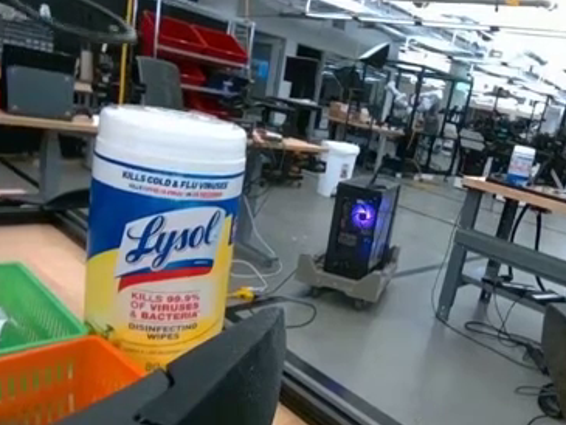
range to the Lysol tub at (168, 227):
0.36 metres
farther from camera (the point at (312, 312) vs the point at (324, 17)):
The point at (324, 17)
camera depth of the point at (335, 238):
2.80 metres
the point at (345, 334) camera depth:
2.38 metres
